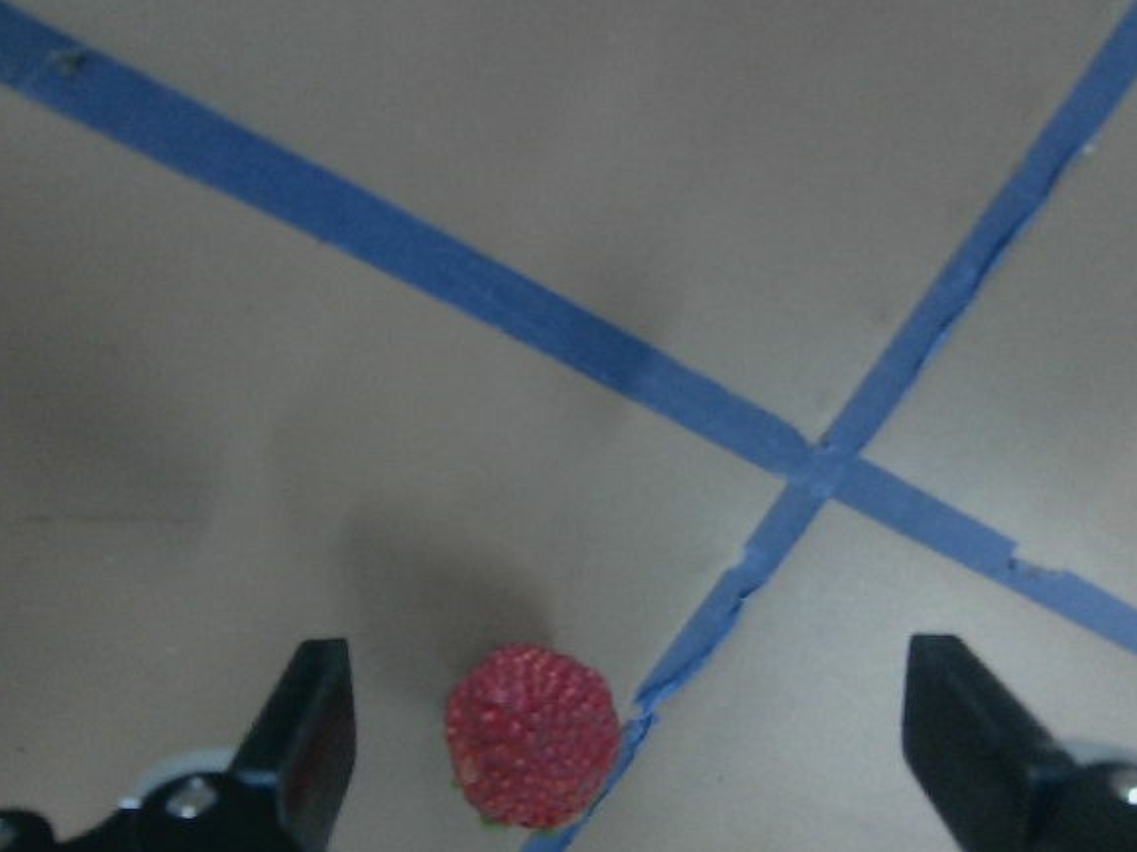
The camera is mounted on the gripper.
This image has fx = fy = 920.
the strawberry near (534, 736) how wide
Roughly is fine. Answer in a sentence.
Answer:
I'd say 30 millimeters.
